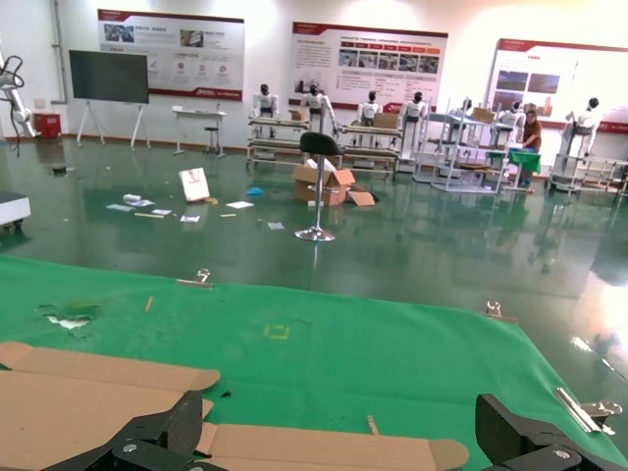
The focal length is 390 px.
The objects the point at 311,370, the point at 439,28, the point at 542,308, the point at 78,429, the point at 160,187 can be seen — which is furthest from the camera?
the point at 439,28

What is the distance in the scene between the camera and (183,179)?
3.968m

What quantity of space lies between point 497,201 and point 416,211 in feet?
4.757

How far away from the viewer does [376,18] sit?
5.473m

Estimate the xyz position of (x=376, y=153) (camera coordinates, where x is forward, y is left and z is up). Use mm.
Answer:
(5873, -918, 1291)

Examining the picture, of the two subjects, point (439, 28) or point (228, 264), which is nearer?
point (228, 264)

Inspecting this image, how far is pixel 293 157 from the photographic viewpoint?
247.95 inches

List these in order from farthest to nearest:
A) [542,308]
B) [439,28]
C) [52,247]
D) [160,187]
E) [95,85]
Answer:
[95,85]
[439,28]
[160,187]
[52,247]
[542,308]

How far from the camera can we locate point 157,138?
630.7 cm

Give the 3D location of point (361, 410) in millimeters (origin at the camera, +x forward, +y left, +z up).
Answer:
(481, -57, -217)

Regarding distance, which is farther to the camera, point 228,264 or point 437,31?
point 437,31

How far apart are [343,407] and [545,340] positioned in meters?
2.252

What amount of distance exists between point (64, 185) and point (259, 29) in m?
3.486

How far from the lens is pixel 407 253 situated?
3.433m

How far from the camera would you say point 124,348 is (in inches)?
22.03

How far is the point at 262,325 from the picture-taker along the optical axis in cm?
65.1

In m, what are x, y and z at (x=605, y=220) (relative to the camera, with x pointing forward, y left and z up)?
(4.835, -3.686, 0.227)

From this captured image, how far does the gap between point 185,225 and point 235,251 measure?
0.754 m

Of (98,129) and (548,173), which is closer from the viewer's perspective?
(548,173)

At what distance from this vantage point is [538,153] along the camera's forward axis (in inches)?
208.90

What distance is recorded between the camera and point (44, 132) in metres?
6.292

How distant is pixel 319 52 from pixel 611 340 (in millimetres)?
5110

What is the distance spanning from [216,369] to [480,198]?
5.429m
